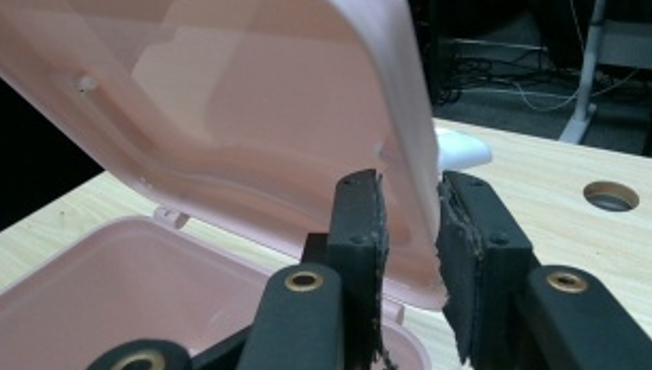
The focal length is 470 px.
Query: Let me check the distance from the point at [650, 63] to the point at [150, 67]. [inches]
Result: Approximately 66.3 inches
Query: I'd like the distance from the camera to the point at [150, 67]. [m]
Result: Approximately 0.185 meters
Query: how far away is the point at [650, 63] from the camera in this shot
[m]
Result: Approximately 1.398 meters
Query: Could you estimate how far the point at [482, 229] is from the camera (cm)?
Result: Approximately 7.9 centimeters
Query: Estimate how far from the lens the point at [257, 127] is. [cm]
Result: Approximately 18.7 centimeters
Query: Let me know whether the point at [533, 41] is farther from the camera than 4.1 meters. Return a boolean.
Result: False
